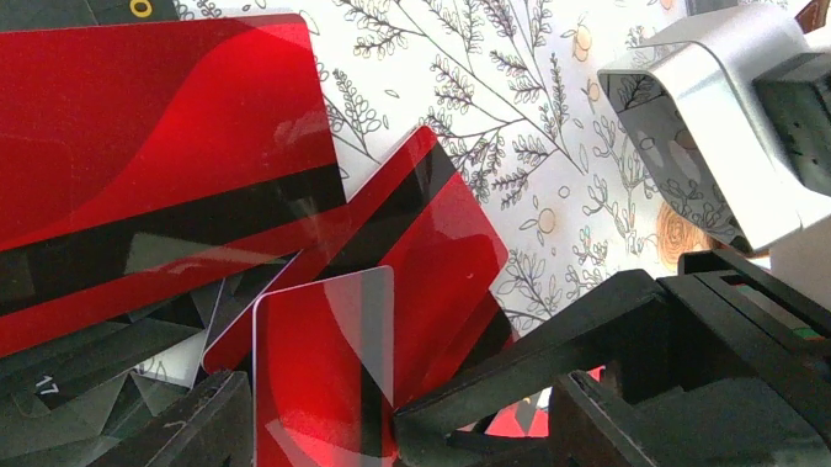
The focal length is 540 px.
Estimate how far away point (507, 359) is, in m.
0.139
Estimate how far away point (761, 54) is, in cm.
8.9
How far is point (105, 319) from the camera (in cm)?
10.3
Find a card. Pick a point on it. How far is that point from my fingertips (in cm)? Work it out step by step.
Where the fingertips would meet: at (404, 400), depth ≈ 9.5 cm
Card: at (44, 228), depth ≈ 9.6 cm
Ahead = object depth − fingertip depth = 9.6 − 9.5 = 0.1 cm
Right of the fingertips ≈ -6.5 cm
Down from the fingertips ≈ -3.1 cm
Distance = √(ahead² + right² + down²) = √(0.1² + (-6.5)² + (-3.1)²) = 7.2 cm
